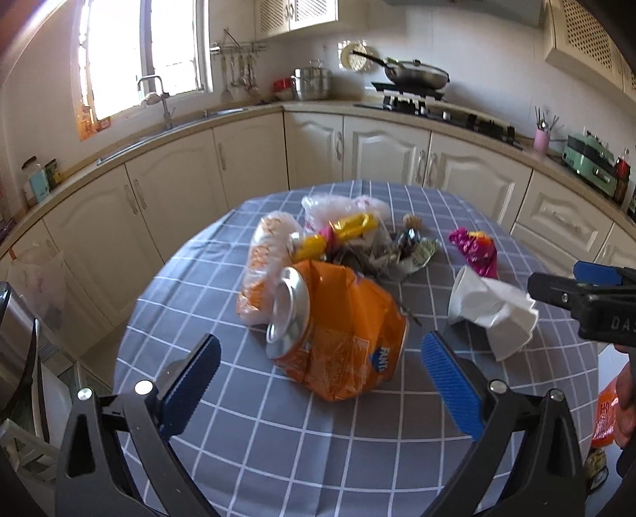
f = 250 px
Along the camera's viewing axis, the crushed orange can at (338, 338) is 157 mm out.
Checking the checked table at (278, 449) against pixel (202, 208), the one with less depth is the checked table at (278, 449).
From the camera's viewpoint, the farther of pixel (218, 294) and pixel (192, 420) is pixel (218, 294).
